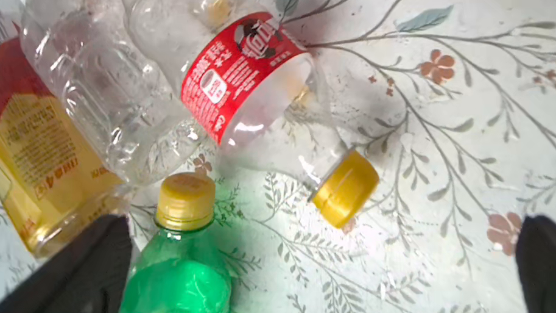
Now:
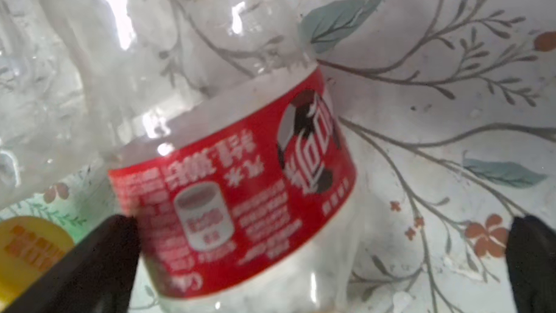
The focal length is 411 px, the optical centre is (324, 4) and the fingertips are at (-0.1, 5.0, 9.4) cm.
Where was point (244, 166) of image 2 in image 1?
[222, 56]
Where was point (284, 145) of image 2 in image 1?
[239, 41]
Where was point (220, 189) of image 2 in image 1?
[214, 70]
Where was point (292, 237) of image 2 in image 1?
[255, 78]
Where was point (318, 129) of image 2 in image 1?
[261, 32]
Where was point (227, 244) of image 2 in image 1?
[226, 93]
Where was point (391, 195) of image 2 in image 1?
[367, 74]
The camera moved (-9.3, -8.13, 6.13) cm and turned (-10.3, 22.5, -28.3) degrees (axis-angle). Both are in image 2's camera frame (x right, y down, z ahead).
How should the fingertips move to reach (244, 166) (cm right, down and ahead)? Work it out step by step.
Match in image 1: (222, 56)
Lens distortion: small
Without the rotation = (222, 56) rotated by (10.3, -22.5, 28.3) degrees = (30, -125)
Parallax in y = -125 - 166 = -291 px
Pixels from centre = -125 - 4 = -129 px
Depth = (focal length * move down - pixels from centre * move ahead) / parallax = (411 * (-8.13) - (-129) * 6.13) / (-291) = (-3341.43 - (-790.77)) / (-291) = -2550.66 / (-291) = 8.8 cm
Right of the camera ~ -1.7 cm
Down from the camera ~ 3.2 cm
From the fingertips = (right, down, depth) - fingertips = (-1.7, 3.2, 8.8) - (-0.1, 5.0, 9.4) = (-1.6, -1.8, -0.6) cm
Would closing now pinch that exact spot? no
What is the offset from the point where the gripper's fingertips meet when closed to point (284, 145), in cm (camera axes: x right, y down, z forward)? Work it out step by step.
Match in image 1: (239, 41)
Lens distortion: small
Without the rotation = (239, 41) rotated by (10.3, -22.5, 28.3) degrees = (60, -130)
Parallax in y = -130 - 145 = -275 px
Pixels from centre = -130 - 4 = -134 px
Depth = (focal length * move down - pixels from centre * move ahead) / parallax = (411 * (-8.13) - (-134) * 6.13) / (-275) = (-3341.43 - (-821.42)) / (-275) = -2520.01 / (-275) = 9.2 cm
Right of the camera ~ -0.9 cm
Down from the camera ~ 2.9 cm
From the fingertips = (right, down, depth) - fingertips = (-0.9, 2.9, 9.2) - (-0.1, 5.0, 9.4) = (-0.8, -2.1, -0.2) cm
Would closing now pinch that exact spot? no
